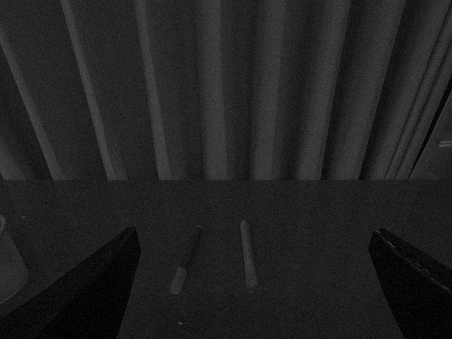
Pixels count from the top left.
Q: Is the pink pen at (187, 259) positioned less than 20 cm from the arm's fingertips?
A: No
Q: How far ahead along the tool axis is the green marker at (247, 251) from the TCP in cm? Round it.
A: 25 cm
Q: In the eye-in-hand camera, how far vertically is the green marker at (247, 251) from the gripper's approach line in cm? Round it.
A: Down: 26 cm
